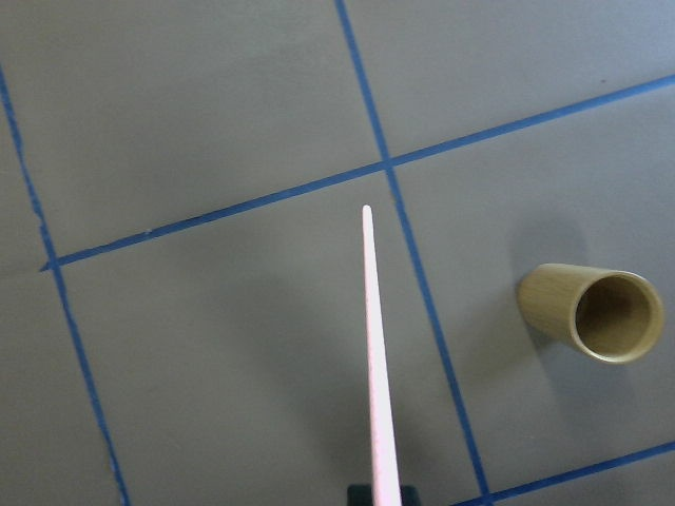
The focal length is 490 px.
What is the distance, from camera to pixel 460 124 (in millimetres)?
550

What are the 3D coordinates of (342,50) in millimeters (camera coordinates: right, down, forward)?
(4, -228, 551)

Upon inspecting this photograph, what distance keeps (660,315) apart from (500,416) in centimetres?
20.8

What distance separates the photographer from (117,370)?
56.1cm

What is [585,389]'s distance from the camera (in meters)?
0.552

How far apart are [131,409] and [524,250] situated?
485mm

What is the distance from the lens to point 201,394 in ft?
1.835

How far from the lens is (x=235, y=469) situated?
56.0cm

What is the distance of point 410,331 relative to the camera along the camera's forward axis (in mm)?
554

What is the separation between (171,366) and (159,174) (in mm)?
220

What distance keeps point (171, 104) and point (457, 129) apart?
32.5 cm

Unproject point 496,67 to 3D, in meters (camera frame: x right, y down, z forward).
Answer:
(0.177, -0.207, 0.549)

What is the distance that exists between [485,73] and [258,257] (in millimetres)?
330

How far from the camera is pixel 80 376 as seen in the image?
562 mm

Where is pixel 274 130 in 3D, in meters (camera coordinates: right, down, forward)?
(-0.073, -0.138, 0.553)

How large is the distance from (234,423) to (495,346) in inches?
12.20

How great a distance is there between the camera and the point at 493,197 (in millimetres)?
551

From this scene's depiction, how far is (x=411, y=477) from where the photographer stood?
0.557m
